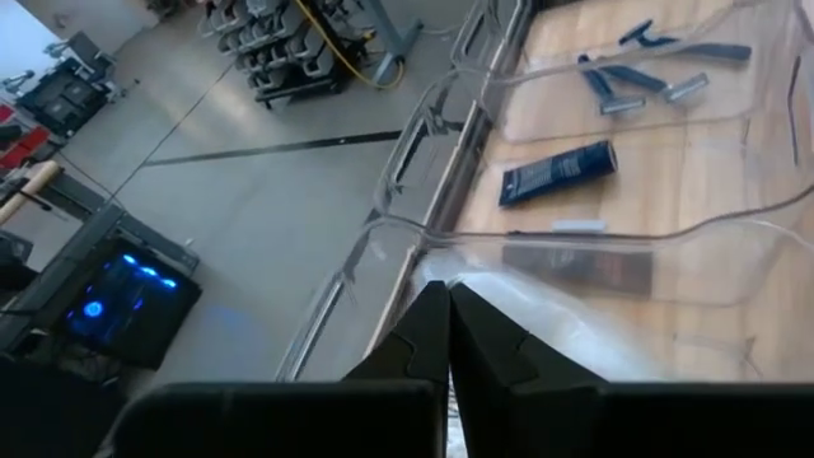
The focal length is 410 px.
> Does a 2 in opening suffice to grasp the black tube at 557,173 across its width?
yes
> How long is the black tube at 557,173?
4.1 in
